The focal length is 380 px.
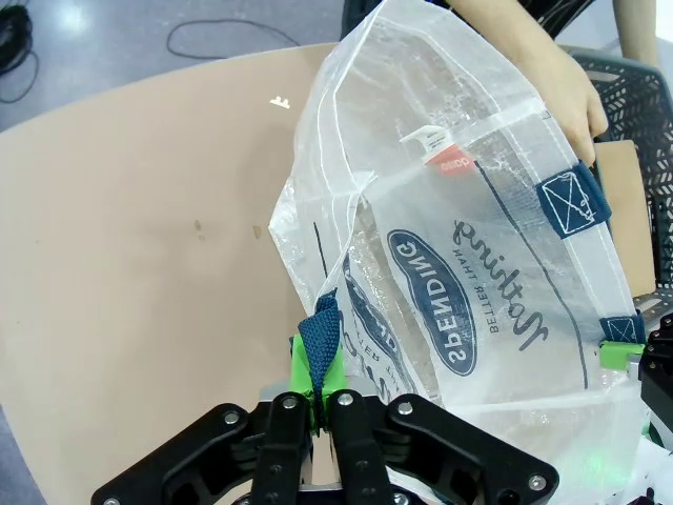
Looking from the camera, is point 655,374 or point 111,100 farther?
point 111,100

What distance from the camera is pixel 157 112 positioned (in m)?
0.35

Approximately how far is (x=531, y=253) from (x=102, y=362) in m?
0.40

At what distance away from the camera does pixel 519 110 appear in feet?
0.56

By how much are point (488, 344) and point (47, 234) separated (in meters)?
0.44

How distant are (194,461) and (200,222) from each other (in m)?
0.30

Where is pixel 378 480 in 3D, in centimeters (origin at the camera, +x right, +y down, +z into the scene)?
(0.9, 4.8, 7.2)

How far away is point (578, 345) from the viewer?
0.777 ft

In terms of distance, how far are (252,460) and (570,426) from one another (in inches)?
10.68

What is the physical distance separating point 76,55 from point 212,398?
152.4cm

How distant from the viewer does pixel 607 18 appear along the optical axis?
1.08m

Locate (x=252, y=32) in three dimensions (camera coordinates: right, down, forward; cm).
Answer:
(-30.9, -84.1, 122.7)

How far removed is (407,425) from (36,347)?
42.2cm

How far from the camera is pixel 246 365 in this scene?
0.36 meters

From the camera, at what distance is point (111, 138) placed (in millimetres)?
341

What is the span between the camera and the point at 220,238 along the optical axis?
1.184 ft

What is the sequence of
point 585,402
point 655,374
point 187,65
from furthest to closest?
point 187,65
point 585,402
point 655,374

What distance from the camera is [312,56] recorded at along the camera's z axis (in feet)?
1.24

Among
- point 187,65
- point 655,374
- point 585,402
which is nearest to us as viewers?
point 655,374

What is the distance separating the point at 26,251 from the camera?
1.057 ft

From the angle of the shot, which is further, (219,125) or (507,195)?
(219,125)

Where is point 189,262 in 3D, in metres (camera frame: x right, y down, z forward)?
(-0.143, 0.004, 0.355)

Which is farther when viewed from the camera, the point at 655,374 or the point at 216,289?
the point at 216,289
